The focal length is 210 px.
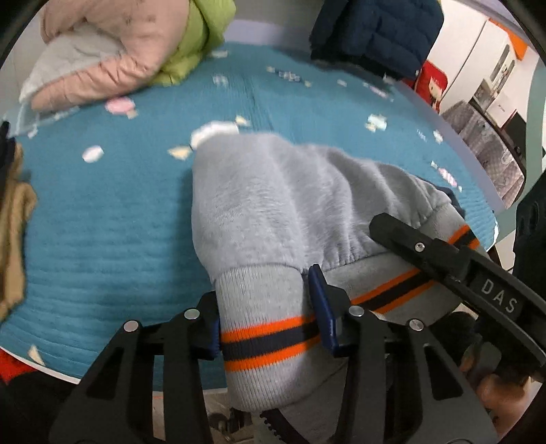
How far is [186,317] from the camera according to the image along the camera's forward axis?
0.072m

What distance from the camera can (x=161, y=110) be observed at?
0.339 metres

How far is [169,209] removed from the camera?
23.5 centimetres

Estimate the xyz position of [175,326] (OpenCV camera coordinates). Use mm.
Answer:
(-37, 39, 65)

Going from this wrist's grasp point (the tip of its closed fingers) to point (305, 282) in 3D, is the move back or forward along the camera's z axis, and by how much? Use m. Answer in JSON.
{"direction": "back", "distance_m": 0.025}

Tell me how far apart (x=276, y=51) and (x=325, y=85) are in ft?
1.269

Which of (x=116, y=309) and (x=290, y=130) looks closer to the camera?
(x=116, y=309)

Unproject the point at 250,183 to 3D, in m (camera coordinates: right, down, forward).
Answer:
(-0.014, -0.024, 0.132)

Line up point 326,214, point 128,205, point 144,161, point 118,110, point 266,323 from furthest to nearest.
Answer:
1. point 118,110
2. point 144,161
3. point 128,205
4. point 326,214
5. point 266,323

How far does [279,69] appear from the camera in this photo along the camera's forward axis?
595 millimetres

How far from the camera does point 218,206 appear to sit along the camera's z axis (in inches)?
4.94

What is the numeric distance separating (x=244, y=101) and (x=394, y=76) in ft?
2.862

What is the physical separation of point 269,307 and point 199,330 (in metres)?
0.033

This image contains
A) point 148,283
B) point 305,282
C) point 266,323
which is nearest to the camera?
point 266,323

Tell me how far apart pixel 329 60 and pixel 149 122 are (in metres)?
0.783

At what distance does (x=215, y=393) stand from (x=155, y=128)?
0.398 m

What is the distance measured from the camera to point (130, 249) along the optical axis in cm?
19.5

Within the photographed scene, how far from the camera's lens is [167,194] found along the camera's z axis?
24.6cm

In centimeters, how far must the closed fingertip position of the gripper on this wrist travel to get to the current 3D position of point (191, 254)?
12.1

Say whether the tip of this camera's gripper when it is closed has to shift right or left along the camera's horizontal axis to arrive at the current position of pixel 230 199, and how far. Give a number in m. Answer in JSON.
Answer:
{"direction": "left", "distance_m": 0.026}

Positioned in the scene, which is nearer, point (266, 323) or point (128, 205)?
point (266, 323)

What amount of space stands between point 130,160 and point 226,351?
1.013 feet

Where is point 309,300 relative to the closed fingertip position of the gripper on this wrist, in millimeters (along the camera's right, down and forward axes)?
(18, 5, -32)

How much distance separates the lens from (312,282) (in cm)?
10.1

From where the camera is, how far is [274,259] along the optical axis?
10.4 centimetres

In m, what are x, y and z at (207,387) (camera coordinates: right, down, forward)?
(-0.061, 0.155, 0.142)

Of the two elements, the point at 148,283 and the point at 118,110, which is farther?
the point at 118,110
